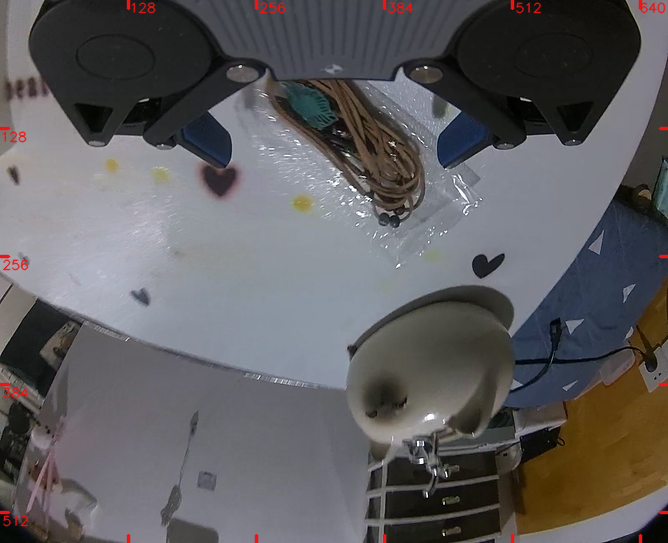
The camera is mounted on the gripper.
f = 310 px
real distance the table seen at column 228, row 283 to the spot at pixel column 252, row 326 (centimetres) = 6.5
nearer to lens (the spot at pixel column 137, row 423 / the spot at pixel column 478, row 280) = spot at pixel column 478, row 280
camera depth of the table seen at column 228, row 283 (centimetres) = 27.4
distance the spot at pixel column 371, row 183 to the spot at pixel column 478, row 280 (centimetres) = 14.3
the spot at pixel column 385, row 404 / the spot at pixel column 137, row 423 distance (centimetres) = 93.5
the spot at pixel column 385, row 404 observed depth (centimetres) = 23.3
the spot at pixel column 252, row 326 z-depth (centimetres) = 31.2
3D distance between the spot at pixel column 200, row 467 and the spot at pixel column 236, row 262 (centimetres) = 84.1
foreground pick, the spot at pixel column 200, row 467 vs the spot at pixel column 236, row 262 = spot at pixel column 236, row 262
